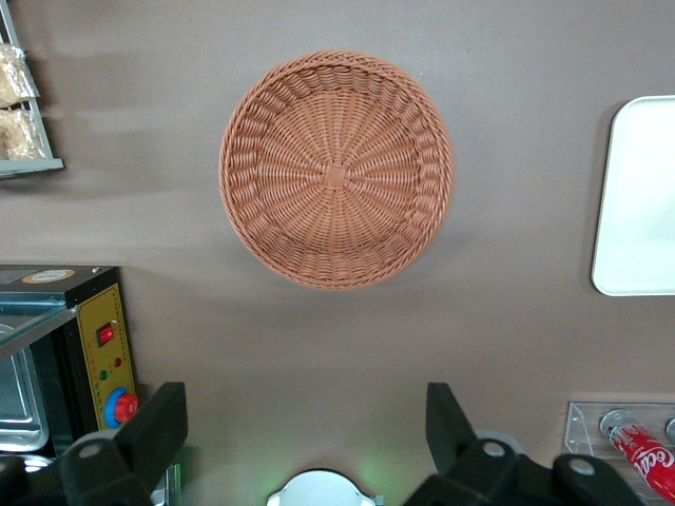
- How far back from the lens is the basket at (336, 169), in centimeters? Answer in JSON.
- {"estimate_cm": 54.9}
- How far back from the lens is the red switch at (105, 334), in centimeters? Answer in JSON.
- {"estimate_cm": 57.9}
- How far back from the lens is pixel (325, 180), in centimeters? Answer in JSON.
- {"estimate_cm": 55.5}
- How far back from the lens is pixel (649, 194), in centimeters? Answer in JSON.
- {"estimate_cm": 54.3}
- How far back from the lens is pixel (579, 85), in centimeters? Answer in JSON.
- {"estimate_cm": 51.5}
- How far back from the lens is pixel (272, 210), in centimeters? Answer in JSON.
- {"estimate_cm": 57.0}
